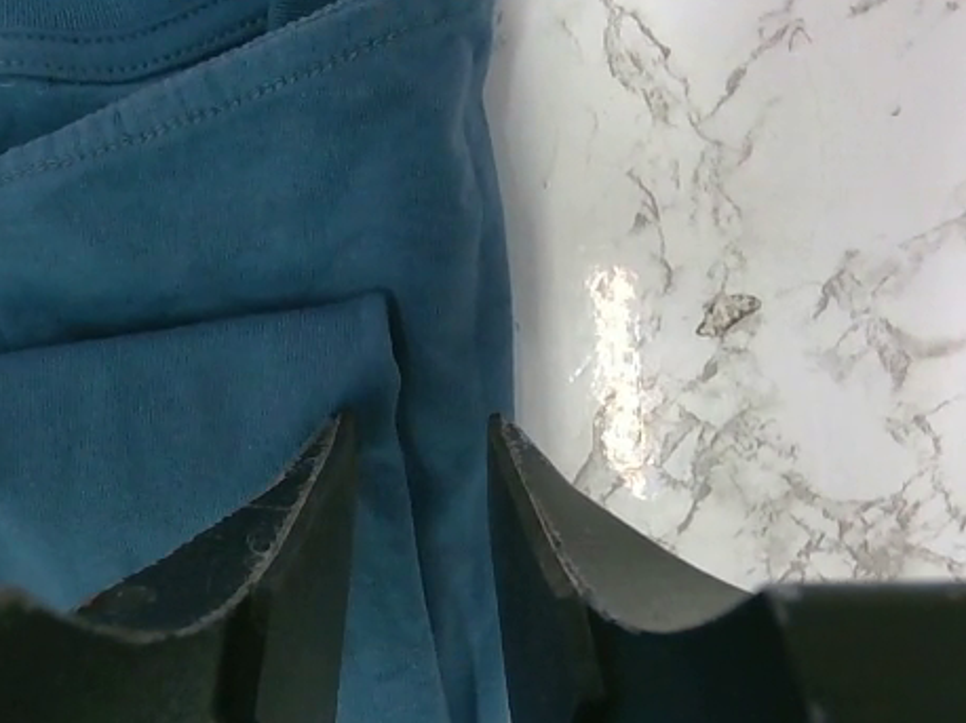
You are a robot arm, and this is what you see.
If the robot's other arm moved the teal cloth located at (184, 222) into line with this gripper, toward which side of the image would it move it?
Right.
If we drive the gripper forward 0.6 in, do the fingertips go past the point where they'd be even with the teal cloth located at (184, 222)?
Nope.
